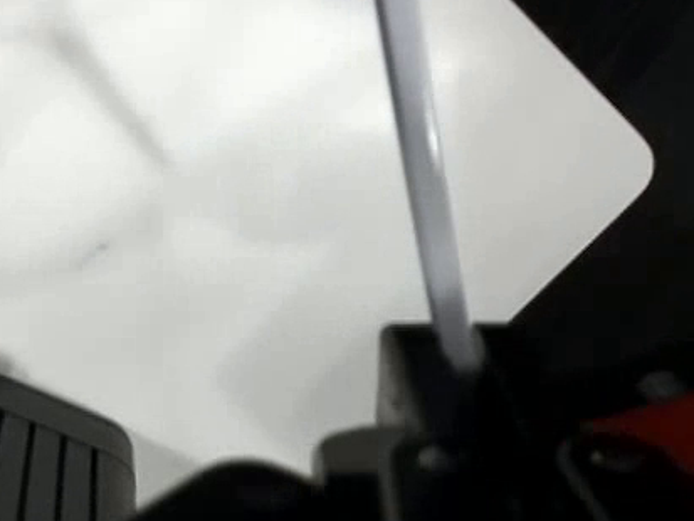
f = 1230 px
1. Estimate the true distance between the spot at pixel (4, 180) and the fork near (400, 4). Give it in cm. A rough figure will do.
23 centimeters
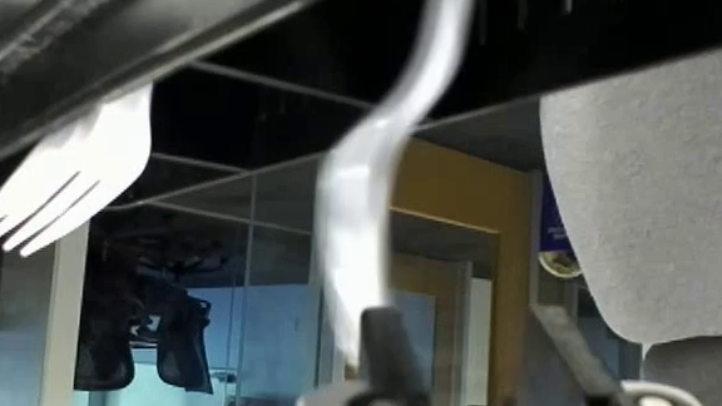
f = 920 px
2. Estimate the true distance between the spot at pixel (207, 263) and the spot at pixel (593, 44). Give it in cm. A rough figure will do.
537 centimeters
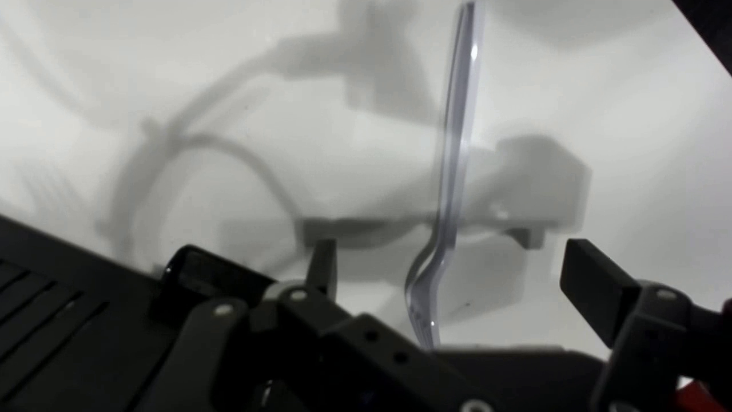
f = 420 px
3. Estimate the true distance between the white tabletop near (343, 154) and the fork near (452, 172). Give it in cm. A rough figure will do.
5 centimeters
